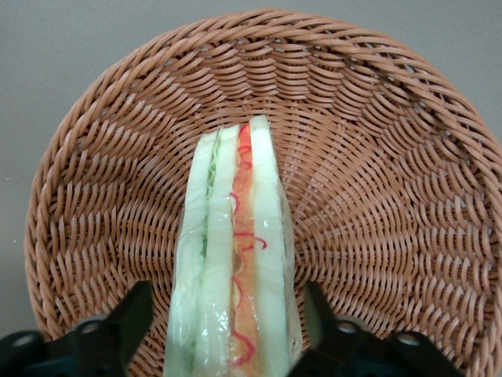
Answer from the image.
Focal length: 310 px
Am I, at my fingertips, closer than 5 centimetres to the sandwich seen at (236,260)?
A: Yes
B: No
A
